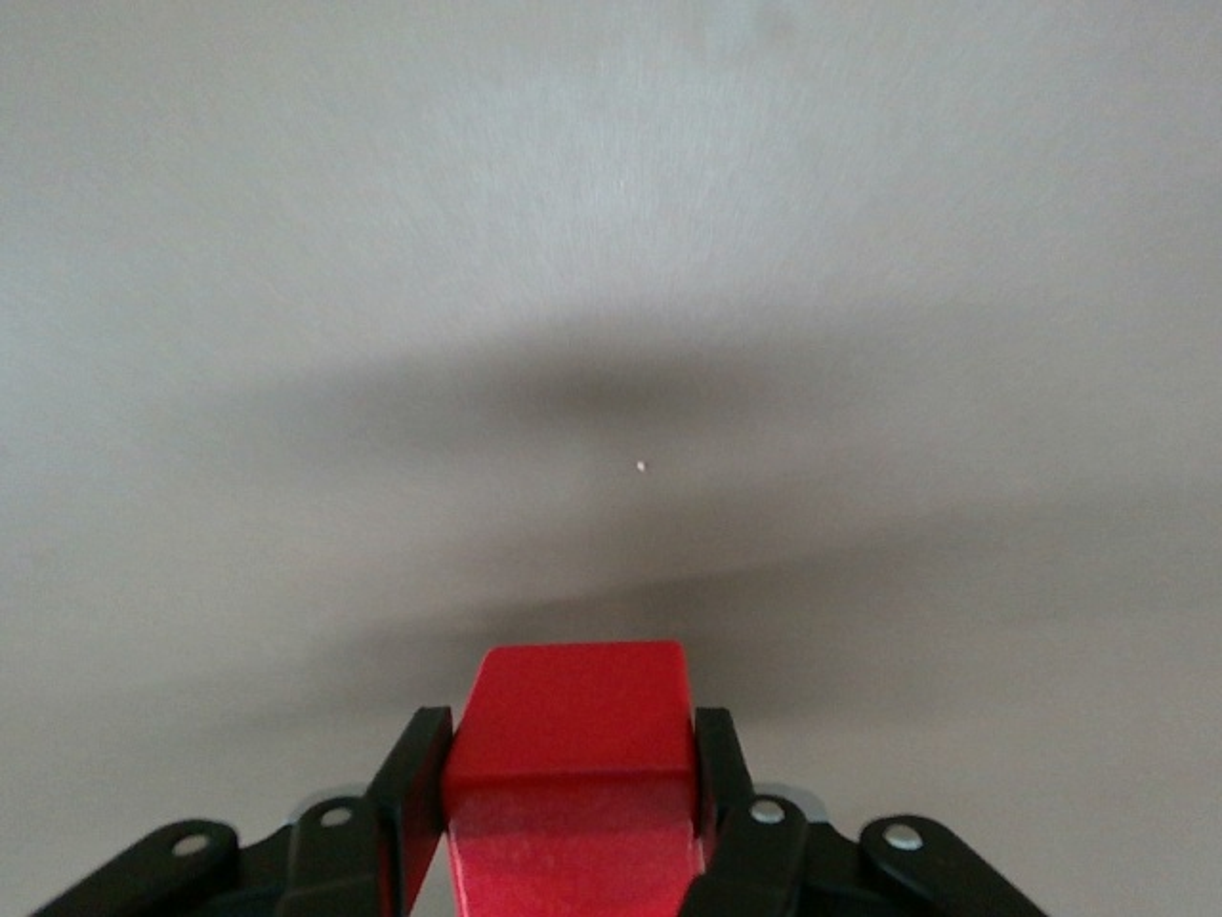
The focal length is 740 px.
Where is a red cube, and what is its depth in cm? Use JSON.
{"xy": [569, 765], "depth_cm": 13.8}
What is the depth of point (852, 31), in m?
0.181
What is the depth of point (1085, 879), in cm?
24.4
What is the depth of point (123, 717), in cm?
22.8
